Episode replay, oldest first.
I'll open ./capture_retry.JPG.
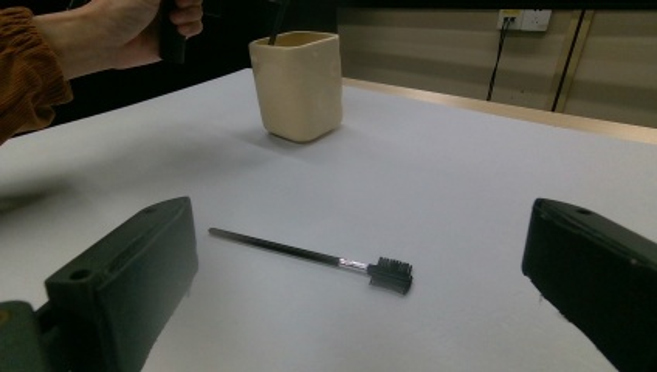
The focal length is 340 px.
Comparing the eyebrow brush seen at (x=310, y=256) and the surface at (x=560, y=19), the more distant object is the surface at (x=560, y=19).
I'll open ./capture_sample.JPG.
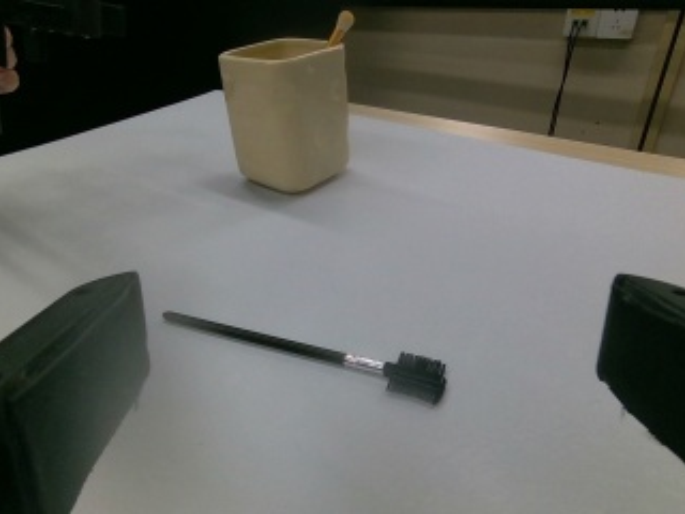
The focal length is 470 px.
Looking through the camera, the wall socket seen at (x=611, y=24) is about 120.9 cm away.
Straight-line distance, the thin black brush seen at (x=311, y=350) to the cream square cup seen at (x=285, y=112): 19.4 cm.
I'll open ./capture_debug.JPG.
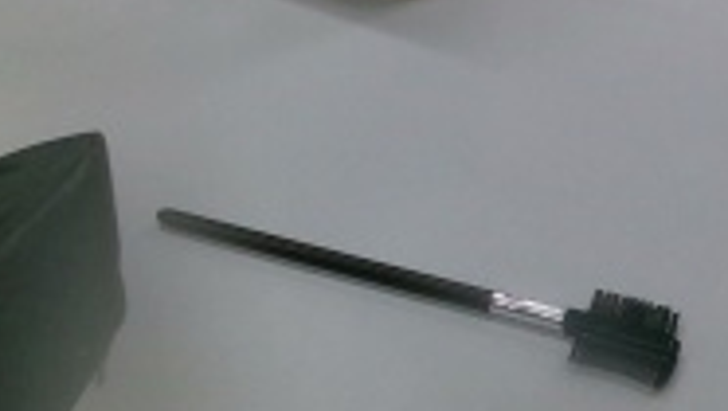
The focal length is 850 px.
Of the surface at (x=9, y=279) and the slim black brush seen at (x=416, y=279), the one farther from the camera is the slim black brush seen at (x=416, y=279).
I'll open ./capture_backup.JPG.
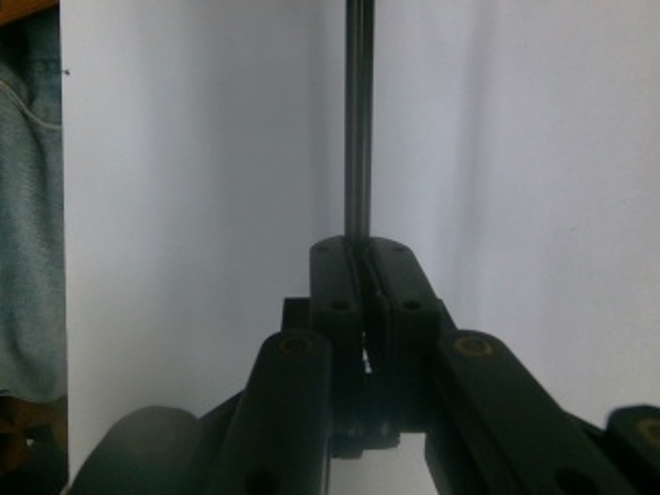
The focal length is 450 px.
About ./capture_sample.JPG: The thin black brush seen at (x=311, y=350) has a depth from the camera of 23.8 cm.
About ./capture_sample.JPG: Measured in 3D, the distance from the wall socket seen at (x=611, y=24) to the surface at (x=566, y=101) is 21.8 cm.
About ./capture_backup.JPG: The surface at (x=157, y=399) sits 17.0 cm from the camera.
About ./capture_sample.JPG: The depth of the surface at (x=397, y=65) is 161.8 cm.
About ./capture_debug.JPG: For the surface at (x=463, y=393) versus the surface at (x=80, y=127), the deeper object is the surface at (x=80, y=127).
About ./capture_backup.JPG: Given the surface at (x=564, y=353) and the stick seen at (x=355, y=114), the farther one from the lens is the surface at (x=564, y=353).
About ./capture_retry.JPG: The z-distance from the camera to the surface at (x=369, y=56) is 165.9 cm.
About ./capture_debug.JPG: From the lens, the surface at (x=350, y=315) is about 24.0 cm away.
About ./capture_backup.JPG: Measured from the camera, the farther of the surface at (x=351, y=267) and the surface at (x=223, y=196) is the surface at (x=223, y=196).
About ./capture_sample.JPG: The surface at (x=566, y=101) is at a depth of 136.6 cm.
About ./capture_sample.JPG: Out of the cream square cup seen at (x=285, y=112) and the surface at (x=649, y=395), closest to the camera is the surface at (x=649, y=395).
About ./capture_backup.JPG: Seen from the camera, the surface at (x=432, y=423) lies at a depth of 7.9 cm.
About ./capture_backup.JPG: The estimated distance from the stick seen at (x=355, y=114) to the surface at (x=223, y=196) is 7.4 cm.
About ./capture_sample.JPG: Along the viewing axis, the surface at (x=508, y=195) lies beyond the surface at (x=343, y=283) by 8.1 cm.
